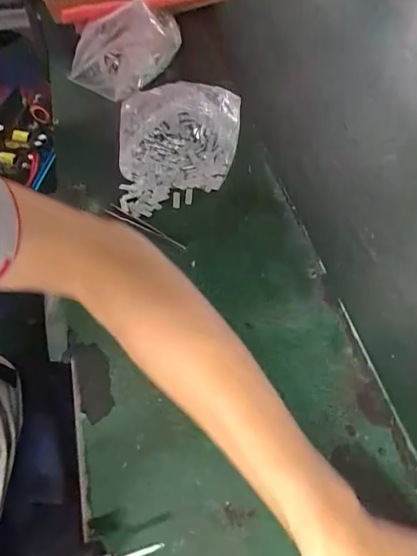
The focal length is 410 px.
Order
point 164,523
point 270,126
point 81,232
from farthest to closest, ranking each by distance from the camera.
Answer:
1. point 270,126
2. point 164,523
3. point 81,232

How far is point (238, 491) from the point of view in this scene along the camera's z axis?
1.126 feet

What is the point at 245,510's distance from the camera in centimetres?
33.5

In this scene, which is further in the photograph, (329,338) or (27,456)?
(27,456)

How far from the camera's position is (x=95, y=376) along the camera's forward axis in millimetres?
400

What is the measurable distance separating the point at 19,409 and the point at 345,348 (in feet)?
1.290

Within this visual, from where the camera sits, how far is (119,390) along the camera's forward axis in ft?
1.280

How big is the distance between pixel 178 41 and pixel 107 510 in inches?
25.52

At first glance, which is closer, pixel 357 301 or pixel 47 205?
pixel 47 205

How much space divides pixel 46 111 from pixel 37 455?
567 mm

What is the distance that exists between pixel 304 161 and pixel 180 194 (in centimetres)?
59.4

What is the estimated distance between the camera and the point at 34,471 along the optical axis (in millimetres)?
501

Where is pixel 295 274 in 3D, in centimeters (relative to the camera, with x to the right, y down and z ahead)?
(9.9, -0.3, 46.6)

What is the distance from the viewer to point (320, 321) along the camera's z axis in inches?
17.02

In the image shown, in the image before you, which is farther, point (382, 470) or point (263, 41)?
point (263, 41)

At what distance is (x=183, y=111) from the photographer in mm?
533

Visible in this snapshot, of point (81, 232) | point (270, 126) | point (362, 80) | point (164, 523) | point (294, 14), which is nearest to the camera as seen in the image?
point (81, 232)

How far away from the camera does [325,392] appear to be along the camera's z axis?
0.395 m

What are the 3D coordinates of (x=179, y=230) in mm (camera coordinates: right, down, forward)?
(-35, -58, 500)

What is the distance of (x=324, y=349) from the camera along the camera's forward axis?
41.8 cm

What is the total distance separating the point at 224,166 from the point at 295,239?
0.471 ft

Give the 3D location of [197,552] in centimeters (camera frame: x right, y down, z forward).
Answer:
(-0.9, 21.4, 32.1)

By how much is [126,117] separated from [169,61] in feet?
0.454
